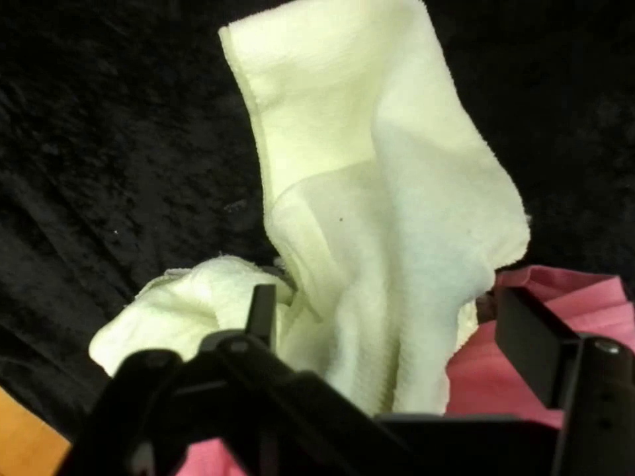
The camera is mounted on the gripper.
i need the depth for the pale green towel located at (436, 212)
It's 19.4cm away.
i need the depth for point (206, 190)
It's 27.0cm away.
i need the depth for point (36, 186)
It's 28.2cm away.
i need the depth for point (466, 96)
It's 24.1cm away.
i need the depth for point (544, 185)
It's 24.9cm away.
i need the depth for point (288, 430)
It's 8.7cm away.
